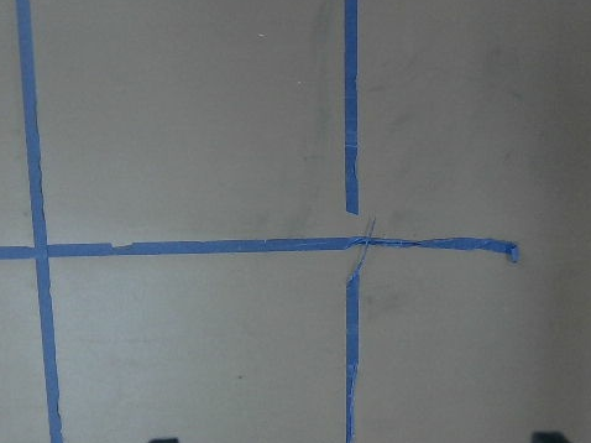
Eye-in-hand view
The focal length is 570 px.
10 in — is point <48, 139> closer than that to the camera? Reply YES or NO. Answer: NO
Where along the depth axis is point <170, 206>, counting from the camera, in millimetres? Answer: 449 mm
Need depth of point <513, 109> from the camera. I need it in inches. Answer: 17.6 in
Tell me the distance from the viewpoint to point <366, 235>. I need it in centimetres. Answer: 45.6 cm
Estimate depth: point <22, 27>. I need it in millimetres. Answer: 430 mm
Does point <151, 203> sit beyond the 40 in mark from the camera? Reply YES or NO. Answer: NO
